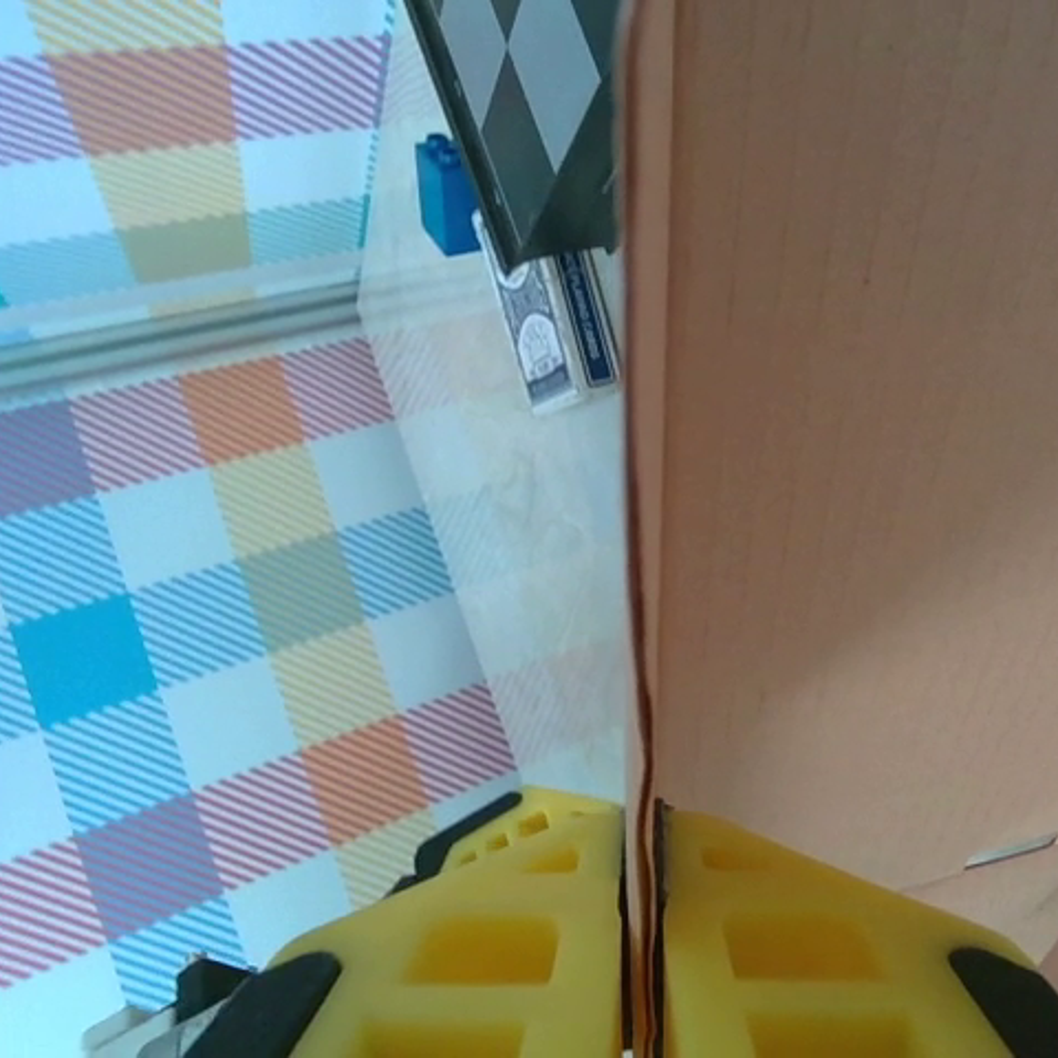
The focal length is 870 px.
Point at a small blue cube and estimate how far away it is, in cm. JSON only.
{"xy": [444, 181], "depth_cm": 35.5}
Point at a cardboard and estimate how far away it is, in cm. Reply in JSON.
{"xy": [986, 270], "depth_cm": 8.0}
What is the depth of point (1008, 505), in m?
0.10
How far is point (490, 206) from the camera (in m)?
0.29
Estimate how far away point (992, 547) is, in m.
0.10
